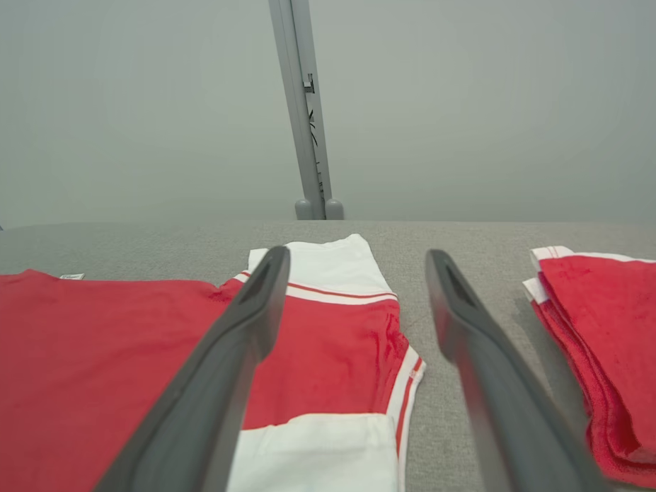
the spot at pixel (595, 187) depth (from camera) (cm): 60.8
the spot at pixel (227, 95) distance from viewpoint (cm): 68.8
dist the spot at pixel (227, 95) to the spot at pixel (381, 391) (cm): 64.6
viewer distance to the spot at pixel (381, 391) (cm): 22.8
